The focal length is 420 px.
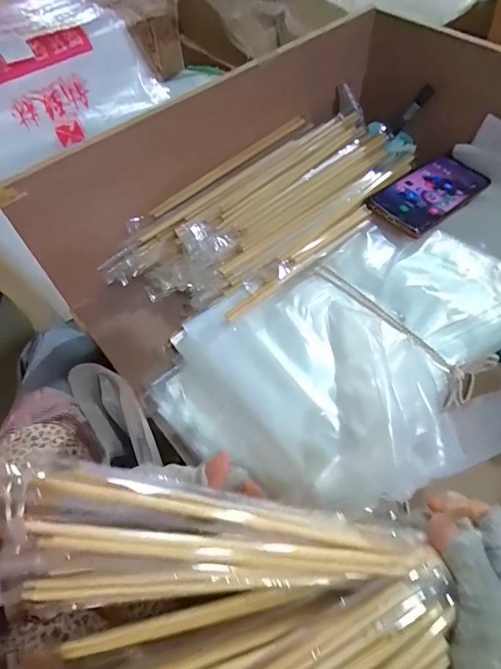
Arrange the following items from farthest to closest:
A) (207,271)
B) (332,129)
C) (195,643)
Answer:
(332,129) → (207,271) → (195,643)

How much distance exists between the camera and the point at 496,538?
0.275 meters

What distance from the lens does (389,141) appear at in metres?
0.558

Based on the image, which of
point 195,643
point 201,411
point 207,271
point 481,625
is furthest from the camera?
point 207,271

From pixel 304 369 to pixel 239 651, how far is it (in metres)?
0.223

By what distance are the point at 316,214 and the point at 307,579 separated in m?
0.373

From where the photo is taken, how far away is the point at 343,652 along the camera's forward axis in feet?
0.777

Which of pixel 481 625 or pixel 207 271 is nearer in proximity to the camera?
pixel 481 625

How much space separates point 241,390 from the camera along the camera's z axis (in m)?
0.395

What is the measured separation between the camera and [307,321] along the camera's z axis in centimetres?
43.0

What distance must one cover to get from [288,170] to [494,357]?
316 mm

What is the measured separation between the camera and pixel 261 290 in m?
0.449

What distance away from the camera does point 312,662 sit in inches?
9.32

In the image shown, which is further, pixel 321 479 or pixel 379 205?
pixel 379 205

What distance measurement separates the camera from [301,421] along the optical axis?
369 mm

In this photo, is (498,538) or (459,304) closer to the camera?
(498,538)

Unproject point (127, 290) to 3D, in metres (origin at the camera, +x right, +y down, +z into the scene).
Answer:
(-0.154, -0.056, 0.530)

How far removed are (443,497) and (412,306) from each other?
0.625ft

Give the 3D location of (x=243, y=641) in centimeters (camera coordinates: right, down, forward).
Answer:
(-0.4, 18.7, 25.8)

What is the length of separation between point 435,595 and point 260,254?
13.30 inches

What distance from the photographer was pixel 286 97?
523 mm

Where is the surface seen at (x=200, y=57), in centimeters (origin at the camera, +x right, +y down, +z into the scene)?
(-16.4, -90.2, 137.9)

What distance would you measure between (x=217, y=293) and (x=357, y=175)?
0.785 ft
